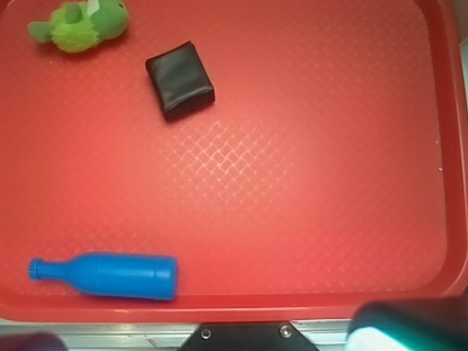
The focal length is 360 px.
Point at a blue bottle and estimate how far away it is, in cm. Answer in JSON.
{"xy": [110, 275], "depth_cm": 27.4}
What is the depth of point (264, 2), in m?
0.316
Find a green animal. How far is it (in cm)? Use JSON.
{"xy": [82, 23], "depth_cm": 28.9}
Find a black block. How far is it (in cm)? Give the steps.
Position in the image: (180, 78)
Endpoints: (166, 52), (193, 111)
Span in pixels = √((193 - 166)² + (111 - 52)²) = 65 px
Actual span ≈ 5.2 cm
Depth = focal length · actual span / span in pixels = 360 · 5.2 / 65 = 28.8 cm
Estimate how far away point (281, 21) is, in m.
0.315
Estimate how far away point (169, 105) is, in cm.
29.1
